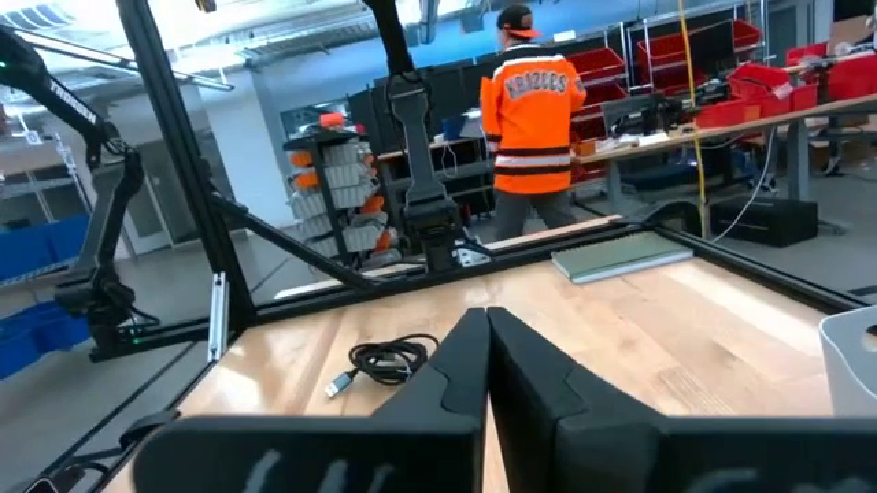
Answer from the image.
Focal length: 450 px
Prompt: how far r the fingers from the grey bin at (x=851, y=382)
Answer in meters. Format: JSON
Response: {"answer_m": 0.278}

